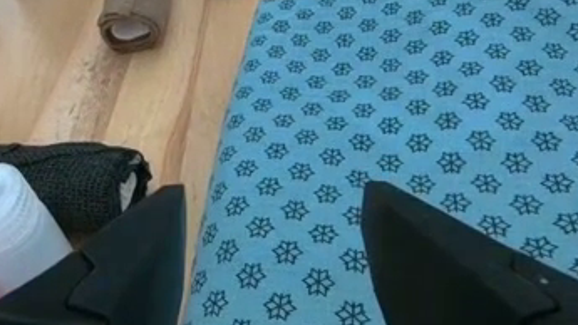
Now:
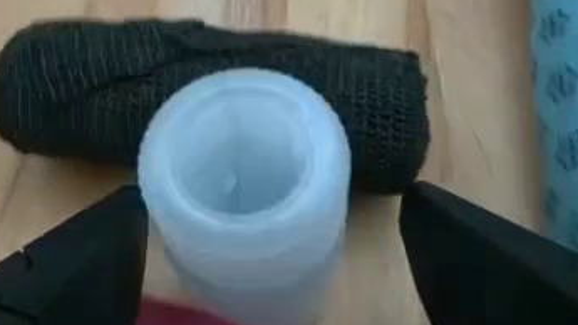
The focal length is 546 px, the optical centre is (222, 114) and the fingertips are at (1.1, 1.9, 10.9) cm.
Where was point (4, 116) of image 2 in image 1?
out of view
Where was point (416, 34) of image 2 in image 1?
[179, 129]
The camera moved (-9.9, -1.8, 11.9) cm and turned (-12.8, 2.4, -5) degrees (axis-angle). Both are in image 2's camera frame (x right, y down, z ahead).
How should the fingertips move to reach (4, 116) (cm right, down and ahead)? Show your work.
In image 1: out of view, so can't triangulate
Depth ≈ 11.8 cm
Right of the camera = (x − centre x) × depth / focal length = (4 − 222) × 11.8 / 546 = -4.7 cm
Down from the camera = (y − centre y) × depth / focal length = (116 − 114) × 11.8 / 546 = 0.0 cm
Offset = (right, down, depth) − fingertips = (-4.7, 0.0, 11.8) − (1.1, 1.9, 10.9) = (-5.8, -1.9, 0.9) cm
Between the fingers? no
